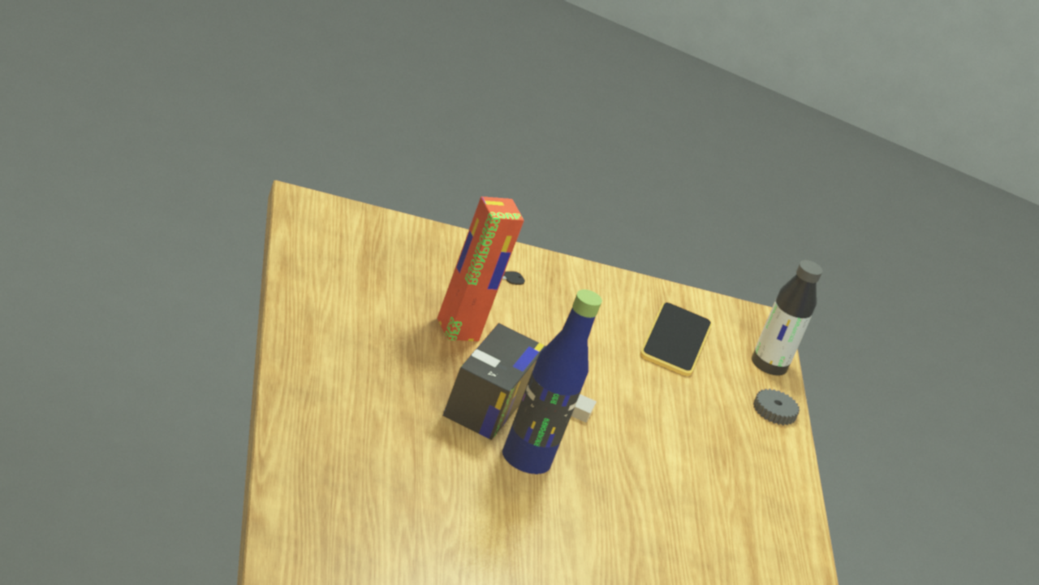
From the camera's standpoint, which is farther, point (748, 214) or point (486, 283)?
point (748, 214)

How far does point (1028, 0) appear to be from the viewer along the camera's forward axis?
635.5cm

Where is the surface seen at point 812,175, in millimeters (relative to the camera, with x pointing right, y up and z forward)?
(584, 232, 6344)

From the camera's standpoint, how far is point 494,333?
3.739 m

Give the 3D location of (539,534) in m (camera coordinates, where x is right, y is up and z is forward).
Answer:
(0.022, -0.270, 3.563)

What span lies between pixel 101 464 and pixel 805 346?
1.498 meters

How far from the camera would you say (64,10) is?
5959mm

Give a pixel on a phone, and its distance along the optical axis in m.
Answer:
(676, 339), 3.980 m

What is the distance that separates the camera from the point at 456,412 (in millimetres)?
3685

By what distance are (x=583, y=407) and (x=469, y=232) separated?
0.813 ft

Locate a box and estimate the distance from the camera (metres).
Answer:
[480,269], 3.780 metres

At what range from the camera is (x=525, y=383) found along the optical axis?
3726 millimetres

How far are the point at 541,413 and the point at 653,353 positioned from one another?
35.9 centimetres

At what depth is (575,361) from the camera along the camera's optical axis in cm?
358.0

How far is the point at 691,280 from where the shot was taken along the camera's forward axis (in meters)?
5.858

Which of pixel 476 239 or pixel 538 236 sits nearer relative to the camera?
pixel 476 239

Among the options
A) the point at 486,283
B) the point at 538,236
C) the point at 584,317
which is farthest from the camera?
the point at 538,236

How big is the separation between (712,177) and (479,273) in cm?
247.1

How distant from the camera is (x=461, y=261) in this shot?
380.8cm
